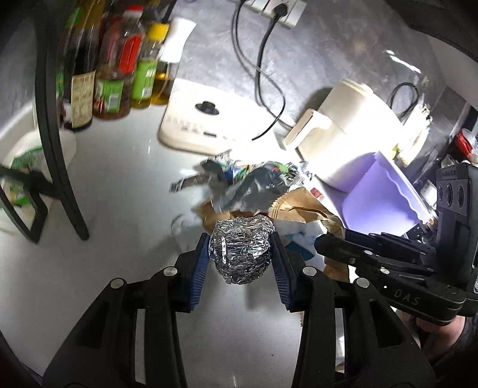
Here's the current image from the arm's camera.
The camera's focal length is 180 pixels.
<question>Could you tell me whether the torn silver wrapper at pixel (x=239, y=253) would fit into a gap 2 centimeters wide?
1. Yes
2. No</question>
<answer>2.</answer>
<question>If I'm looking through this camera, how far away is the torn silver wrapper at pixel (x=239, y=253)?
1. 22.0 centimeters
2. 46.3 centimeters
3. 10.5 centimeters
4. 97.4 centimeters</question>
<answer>3.</answer>
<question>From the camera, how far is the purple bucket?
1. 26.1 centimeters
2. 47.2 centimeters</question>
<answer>1.</answer>
